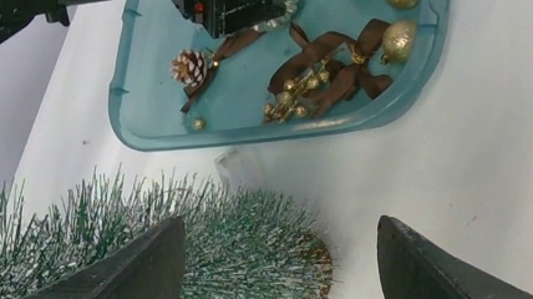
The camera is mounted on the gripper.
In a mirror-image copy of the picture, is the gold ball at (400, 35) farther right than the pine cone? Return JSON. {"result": "no"}
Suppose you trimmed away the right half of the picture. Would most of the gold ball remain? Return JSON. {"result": "no"}
